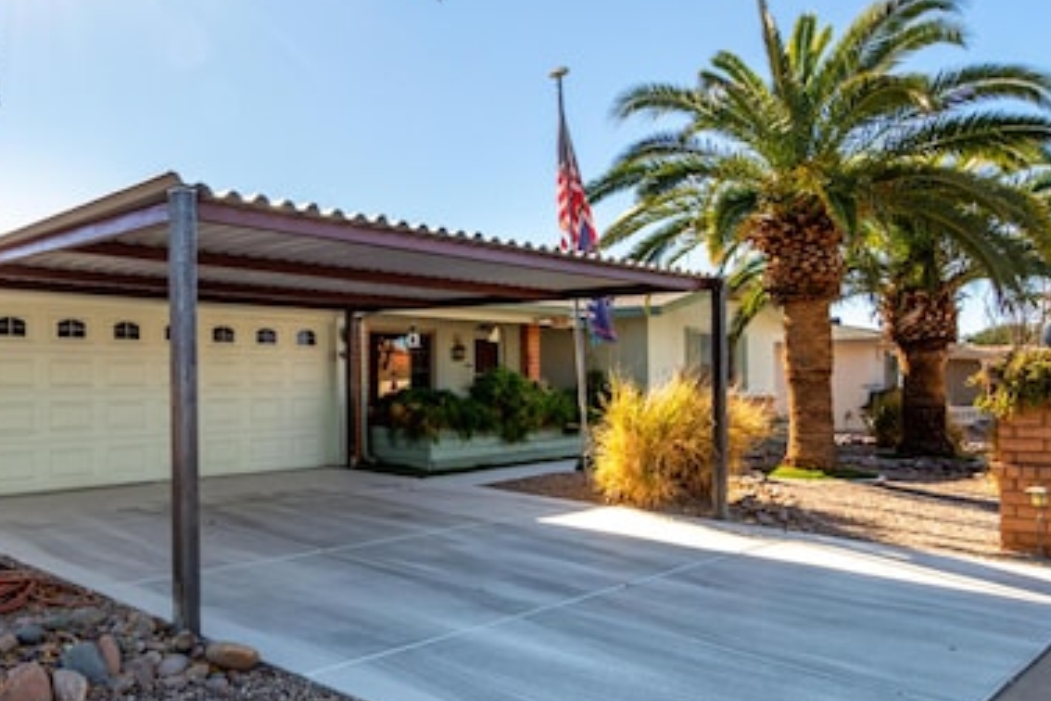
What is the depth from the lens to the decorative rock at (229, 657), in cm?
446.9
